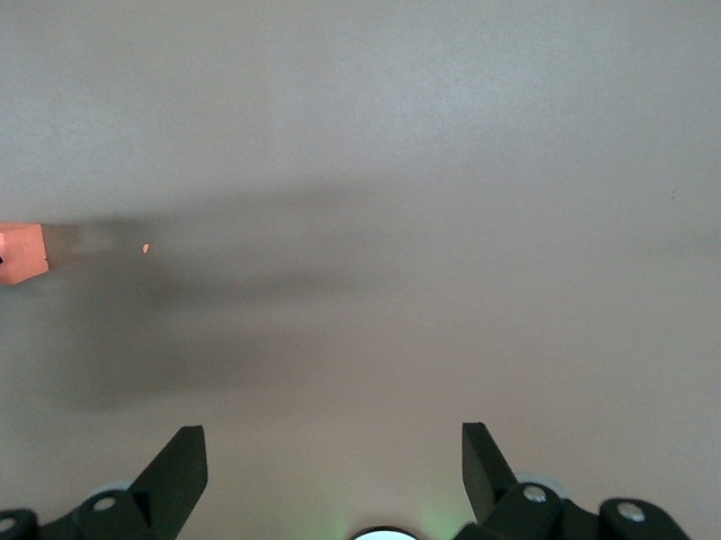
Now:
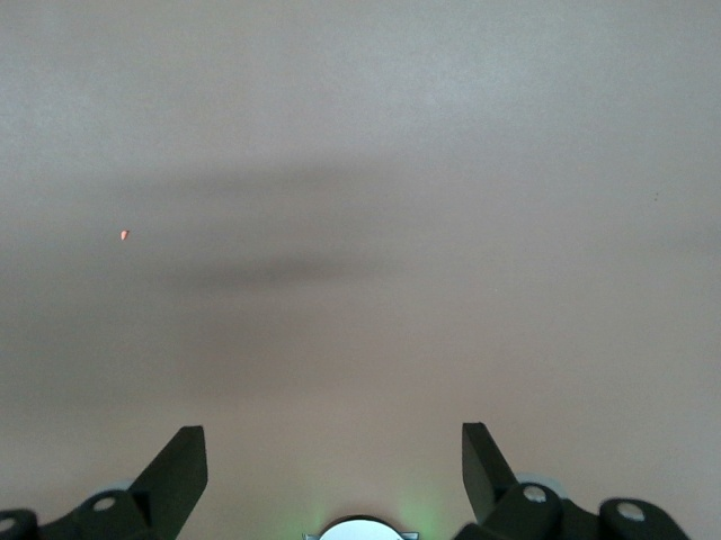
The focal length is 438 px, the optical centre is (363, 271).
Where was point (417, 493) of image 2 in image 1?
[440, 502]
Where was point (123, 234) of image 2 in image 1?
[145, 247]
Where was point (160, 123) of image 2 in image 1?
[181, 137]
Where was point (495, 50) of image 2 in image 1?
[507, 56]
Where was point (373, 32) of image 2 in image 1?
[387, 42]
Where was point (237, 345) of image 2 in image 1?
[257, 355]
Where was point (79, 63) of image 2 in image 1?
[103, 83]
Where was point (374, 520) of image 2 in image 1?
[397, 530]
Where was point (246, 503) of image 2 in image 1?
[268, 516]
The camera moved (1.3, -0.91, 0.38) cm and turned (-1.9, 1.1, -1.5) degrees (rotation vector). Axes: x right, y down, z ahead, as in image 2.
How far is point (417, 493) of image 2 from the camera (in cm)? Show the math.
Same point in image 1: (440, 502)
Lens distortion: small
Without the rotation = (440, 502) rotated by (1.9, -1.1, 1.5) degrees = (424, 485)
Disparity in y = 485 - 493 = -8 px, too small to triangulate
Estimated depth ≈ 67.3 cm
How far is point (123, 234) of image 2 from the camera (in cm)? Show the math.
Same point in image 1: (145, 247)
Lens distortion: small
Without the rotation = (145, 247) rotated by (1.9, -1.1, 1.5) degrees = (135, 226)
Disparity in x = 135 - 123 = 12 px
Pixels from centre = 135 - 363 = -228 px
Depth = (focal length × move right - pixels from centre × move ahead) / disparity = (438 × 1.3 - (-228) × 0.38) / 12 = (569.4 - (-86.64)) / 12 = 656.04 / 12 = 54.7 cm
